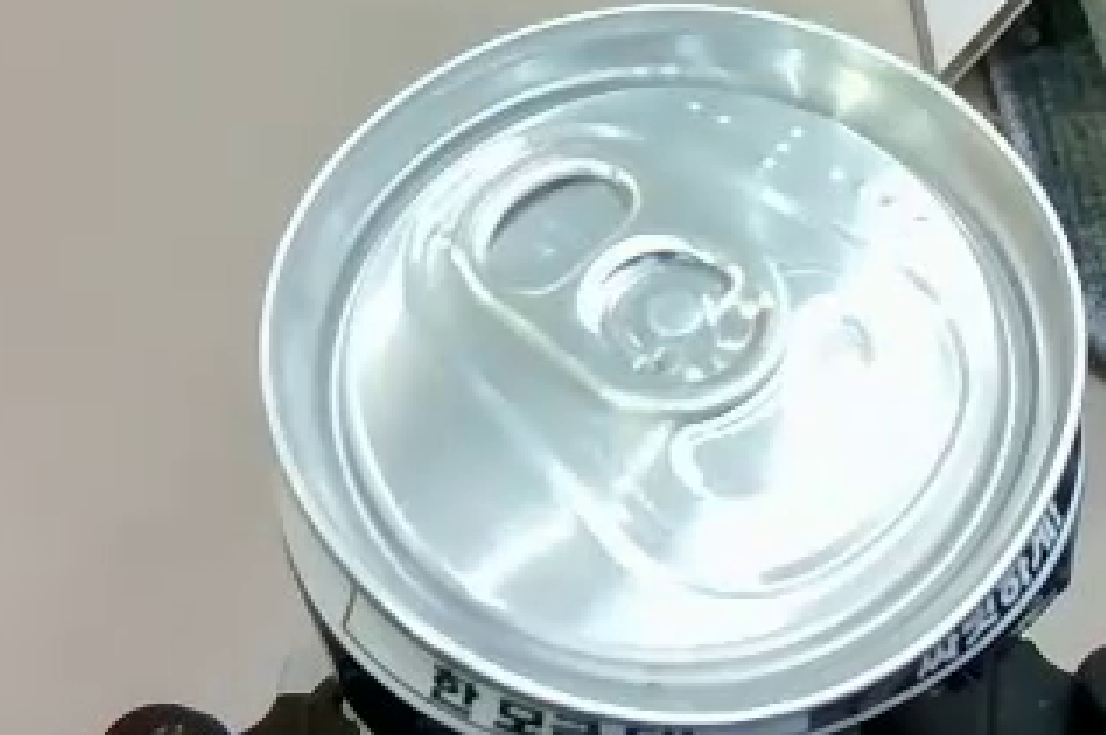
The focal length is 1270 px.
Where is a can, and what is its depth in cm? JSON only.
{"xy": [677, 316], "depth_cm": 8.5}
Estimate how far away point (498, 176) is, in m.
0.090
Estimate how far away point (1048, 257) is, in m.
0.087
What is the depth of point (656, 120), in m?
0.093
